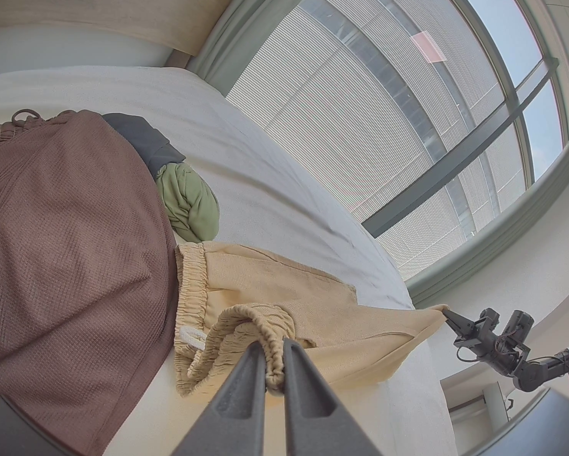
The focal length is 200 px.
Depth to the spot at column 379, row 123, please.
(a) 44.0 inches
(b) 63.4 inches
a
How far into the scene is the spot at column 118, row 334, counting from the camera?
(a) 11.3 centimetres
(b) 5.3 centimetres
a
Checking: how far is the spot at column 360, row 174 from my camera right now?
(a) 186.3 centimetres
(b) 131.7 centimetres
b
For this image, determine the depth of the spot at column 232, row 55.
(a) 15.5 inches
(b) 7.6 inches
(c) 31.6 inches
c
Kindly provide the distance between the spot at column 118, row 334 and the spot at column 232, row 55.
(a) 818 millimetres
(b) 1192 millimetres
b
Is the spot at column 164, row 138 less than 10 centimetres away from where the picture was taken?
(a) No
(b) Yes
a
